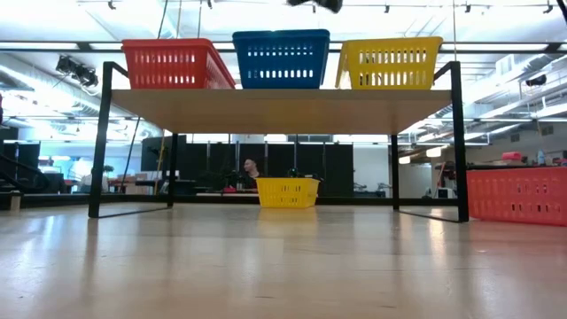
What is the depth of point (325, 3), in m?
0.433
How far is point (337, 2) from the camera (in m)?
0.414
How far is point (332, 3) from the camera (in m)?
0.434
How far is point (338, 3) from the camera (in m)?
0.416
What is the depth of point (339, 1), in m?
0.415
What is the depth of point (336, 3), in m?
0.418
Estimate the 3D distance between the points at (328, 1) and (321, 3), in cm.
1.1
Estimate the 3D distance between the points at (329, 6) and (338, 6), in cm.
1.6
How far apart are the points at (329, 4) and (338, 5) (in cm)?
1.8
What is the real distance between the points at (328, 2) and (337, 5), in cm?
2.4
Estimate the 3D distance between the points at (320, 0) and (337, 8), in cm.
3.1
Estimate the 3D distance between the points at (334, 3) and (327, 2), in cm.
1.9
